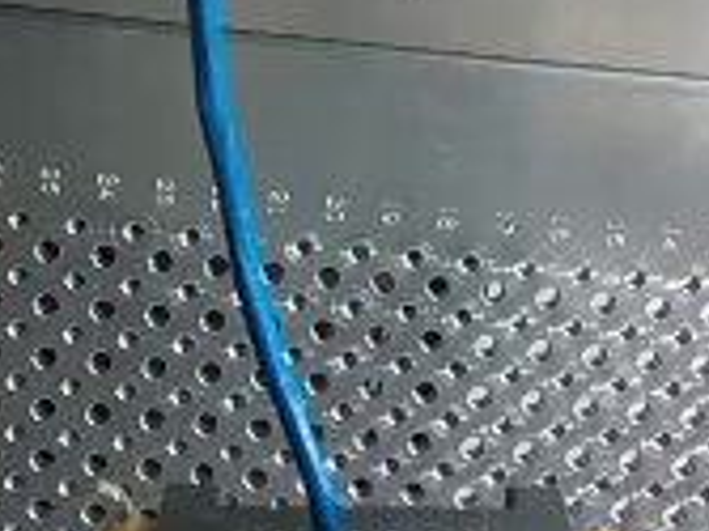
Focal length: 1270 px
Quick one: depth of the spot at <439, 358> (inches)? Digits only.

18.3

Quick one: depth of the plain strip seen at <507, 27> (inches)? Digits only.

17.3

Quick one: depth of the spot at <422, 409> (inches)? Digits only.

18.4

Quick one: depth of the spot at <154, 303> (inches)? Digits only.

18.0

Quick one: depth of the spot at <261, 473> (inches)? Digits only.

18.8

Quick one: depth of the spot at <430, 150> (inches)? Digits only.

17.6

